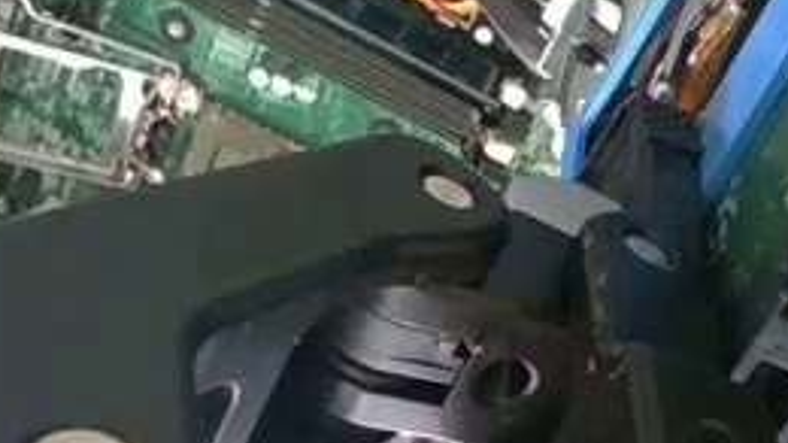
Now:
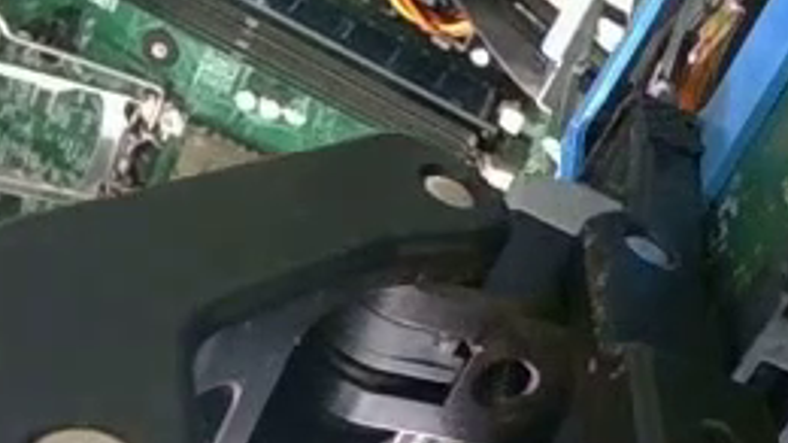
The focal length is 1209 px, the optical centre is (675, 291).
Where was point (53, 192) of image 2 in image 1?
[73, 167]
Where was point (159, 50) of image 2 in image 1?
[175, 29]
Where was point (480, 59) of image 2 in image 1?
[484, 37]
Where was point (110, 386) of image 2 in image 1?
on the gripper
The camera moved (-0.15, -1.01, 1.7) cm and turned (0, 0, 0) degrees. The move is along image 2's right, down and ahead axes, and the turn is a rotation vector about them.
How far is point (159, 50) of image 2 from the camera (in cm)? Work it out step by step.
Match in image 1: (175, 29)
Lens distortion: small
With the camera's turn undone = (175, 29) rotated by (0, 0, 0) degrees = (175, 29)
Shift in y = 29 - 50 = -21 px
Pixels from centre = 29 - 291 = -262 px
Depth = (focal length * move down - pixels from centre * move ahead) / shift = (1209 * (-1.01) - (-262) * 1.7) / (-21) = (-1221.09 - (-445.4)) / (-21) = -775.69 / (-21) = 36.9 cm
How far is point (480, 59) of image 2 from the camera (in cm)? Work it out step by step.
Match in image 1: (484, 37)
Lens distortion: small
With the camera's turn undone = (484, 37) rotated by (0, 0, 0) degrees = (484, 37)
Shift in y = 37 - 59 = -22 px
Pixels from centre = 37 - 291 = -254 px
Depth = (focal length * move down - pixels from centre * move ahead) / shift = (1209 * (-1.01) - (-254) * 1.7) / (-22) = (-1221.09 - (-431.8)) / (-22) = -789.29 / (-22) = 35.9 cm
